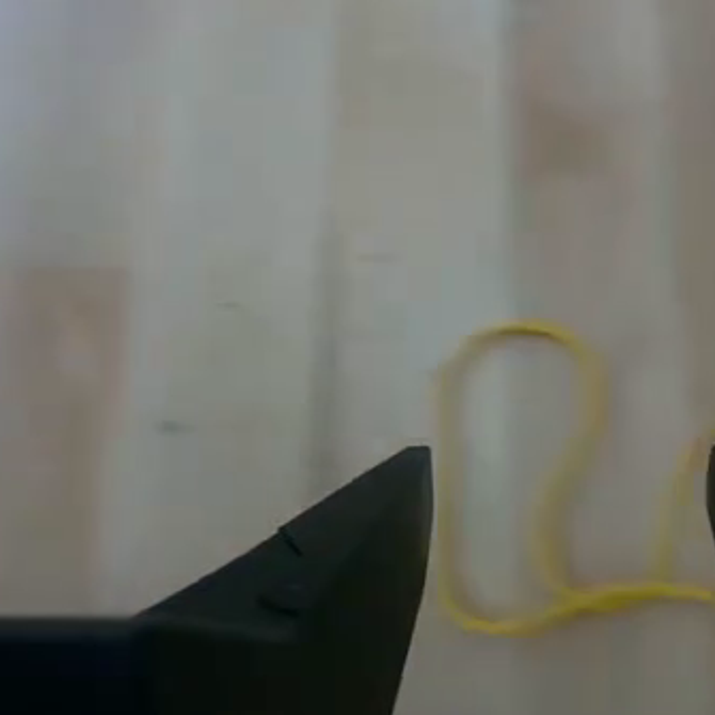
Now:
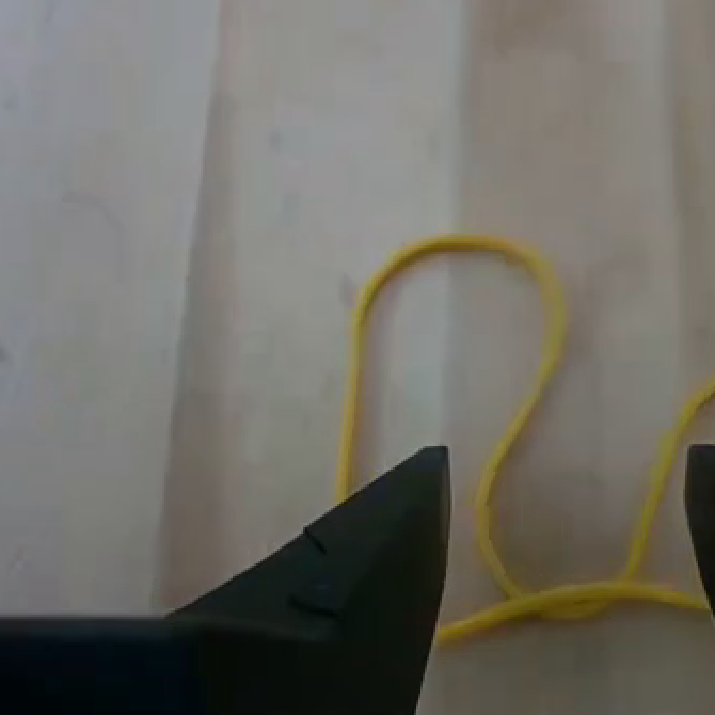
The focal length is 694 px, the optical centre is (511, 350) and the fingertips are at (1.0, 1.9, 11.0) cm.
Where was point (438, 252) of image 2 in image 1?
[500, 338]
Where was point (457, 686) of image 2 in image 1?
[527, 666]
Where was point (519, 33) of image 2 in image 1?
[553, 163]
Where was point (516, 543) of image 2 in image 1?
[570, 558]
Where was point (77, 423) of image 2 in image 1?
[235, 479]
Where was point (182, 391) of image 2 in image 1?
[311, 453]
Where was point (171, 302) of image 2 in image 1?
[299, 383]
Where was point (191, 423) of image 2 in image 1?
[318, 477]
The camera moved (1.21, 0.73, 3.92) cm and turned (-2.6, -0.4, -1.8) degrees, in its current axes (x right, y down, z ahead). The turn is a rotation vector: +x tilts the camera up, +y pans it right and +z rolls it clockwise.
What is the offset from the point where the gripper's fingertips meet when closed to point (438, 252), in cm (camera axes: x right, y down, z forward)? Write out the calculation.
Match in image 1: (500, 338)
Lens distortion: small
With the camera's turn undone = (500, 338) rotated by (2.6, 0.4, 1.8) degrees = (506, 306)
Disparity in x = 506 - 438 = 68 px
Pixels from centre = 506 - 511 = -5 px
Depth = (focal length · move right - pixels from centre · move ahead) / disparity = (694 · 1.21 - (-5) · 3.92) / 68 = (839.74 - (-19.6)) / 68 = 859.34 / 68 = 12.6 cm
Right of the camera = (x - centre x) · depth / focal length = (438 - 511) · 12.6 / 694 = -1.3 cm
Down from the camera = (y - centre y) · depth / focal length = (252 - 350) · 12.6 / 694 = -1.8 cm
Offset = (right, down, depth) - fingertips = (-1.3, -1.8, 12.6) - (1.0, 1.9, 11.0) = (-2.3, -3.7, 1.6) cm
If I closed now, would that point be between the fingertips? no
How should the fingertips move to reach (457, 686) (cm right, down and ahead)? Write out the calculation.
Match in image 1: (527, 666)
Lens distortion: small
With the camera's turn undone = (527, 666) rotated by (2.6, 0.4, 1.8) degrees = (522, 629)
Disparity in x = 522 - 457 = 65 px
Pixels from centre = 522 - 511 = 11 px
Depth = (focal length · move right - pixels from centre · move ahead) / disparity = (694 · 1.21 - 11 · 3.92) / 65 = (839.74 - 43.12) / 65 = 796.62 / 65 = 12.3 cm
Right of the camera = (x - centre x) · depth / focal length = (457 - 511) · 12.3 / 694 = -1.0 cm
Down from the camera = (y - centre y) · depth / focal length = (686 - 350) · 12.3 / 694 = 6.0 cm
Offset = (right, down, depth) - fingertips = (-1.0, 6.0, 12.3) - (1.0, 1.9, 11.0) = (-2.0, 4.1, 1.3) cm
If I closed now, would that point be between the fingertips? no
